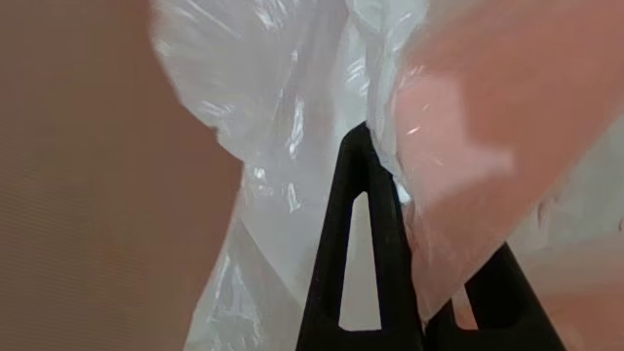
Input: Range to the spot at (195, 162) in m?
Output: About 0.305 m from the camera.
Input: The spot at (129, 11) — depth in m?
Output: 0.277 m or so.
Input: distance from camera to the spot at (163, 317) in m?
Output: Close to 0.293 m.
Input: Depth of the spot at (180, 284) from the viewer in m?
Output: Depth: 0.298 m.
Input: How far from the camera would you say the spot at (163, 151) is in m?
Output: Approximately 0.293 m.
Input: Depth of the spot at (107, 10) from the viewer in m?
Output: The depth is 0.269 m.
